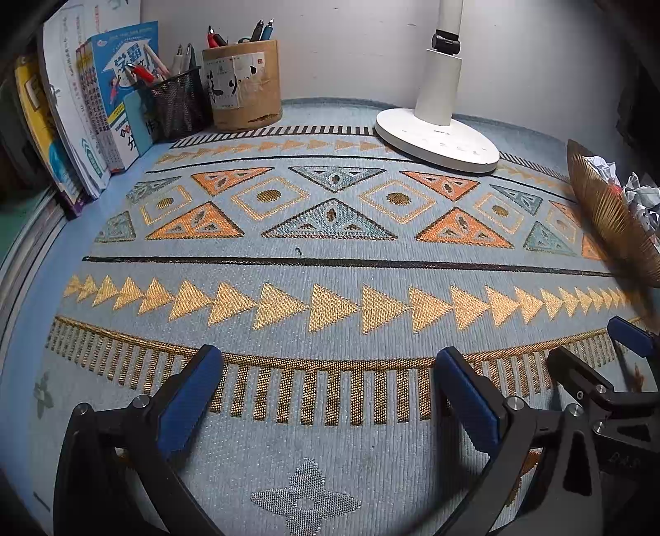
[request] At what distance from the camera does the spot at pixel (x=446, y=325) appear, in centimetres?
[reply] 12.1 centimetres
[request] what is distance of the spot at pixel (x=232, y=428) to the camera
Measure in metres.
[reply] 0.091 metres
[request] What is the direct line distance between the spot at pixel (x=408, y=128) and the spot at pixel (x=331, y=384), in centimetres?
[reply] 26.4 centimetres
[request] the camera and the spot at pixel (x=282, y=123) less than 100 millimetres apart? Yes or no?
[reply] No
